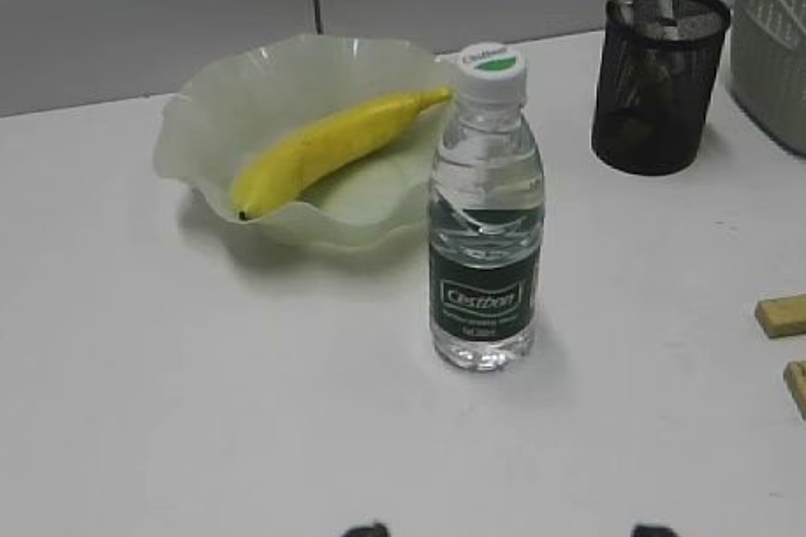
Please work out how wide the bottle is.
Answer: About 2 inches.
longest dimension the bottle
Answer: About 7 inches.
